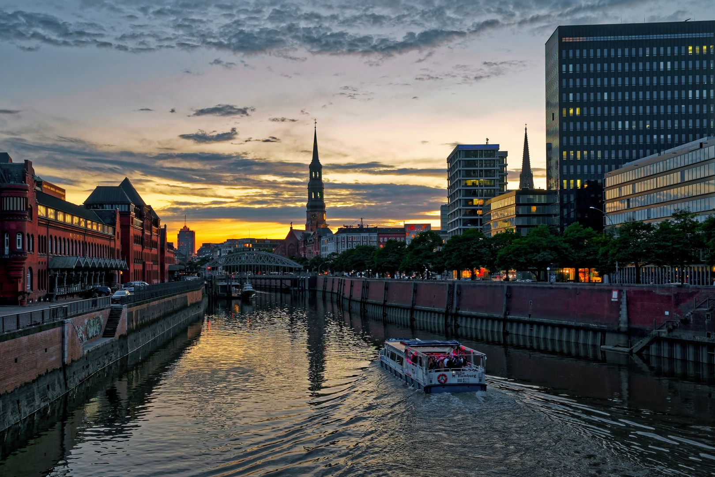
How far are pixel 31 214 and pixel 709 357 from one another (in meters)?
73.9

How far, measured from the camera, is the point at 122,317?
2486 inches

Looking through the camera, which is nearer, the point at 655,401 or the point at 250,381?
the point at 655,401

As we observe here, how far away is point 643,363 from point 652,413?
65.7 feet

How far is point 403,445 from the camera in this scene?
32969 mm

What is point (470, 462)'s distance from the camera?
30.0 m

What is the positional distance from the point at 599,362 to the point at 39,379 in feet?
155

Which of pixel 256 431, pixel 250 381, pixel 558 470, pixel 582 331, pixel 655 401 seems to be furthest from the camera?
pixel 582 331

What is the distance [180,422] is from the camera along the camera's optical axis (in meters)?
39.1

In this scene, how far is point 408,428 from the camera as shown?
36.1 m

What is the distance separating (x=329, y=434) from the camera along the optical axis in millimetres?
35594

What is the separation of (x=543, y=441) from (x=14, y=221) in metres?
62.6

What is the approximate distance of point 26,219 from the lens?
235ft

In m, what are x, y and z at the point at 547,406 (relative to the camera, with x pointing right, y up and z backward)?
(12.26, -10.78, -40.62)

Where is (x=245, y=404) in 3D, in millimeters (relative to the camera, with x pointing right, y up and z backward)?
(-7747, -11430, -43531)

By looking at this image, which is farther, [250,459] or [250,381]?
[250,381]

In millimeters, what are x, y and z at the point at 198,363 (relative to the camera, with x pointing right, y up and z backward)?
(-15774, -12439, -62750)

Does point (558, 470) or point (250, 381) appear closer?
point (558, 470)

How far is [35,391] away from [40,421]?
2034 mm

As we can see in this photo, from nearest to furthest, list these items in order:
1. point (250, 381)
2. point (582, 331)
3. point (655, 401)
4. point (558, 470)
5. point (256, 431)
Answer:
1. point (558, 470)
2. point (256, 431)
3. point (655, 401)
4. point (250, 381)
5. point (582, 331)

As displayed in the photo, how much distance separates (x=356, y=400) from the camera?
44.2 meters

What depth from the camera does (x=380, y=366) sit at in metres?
58.3

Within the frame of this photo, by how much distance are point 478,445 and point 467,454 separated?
1.38 metres
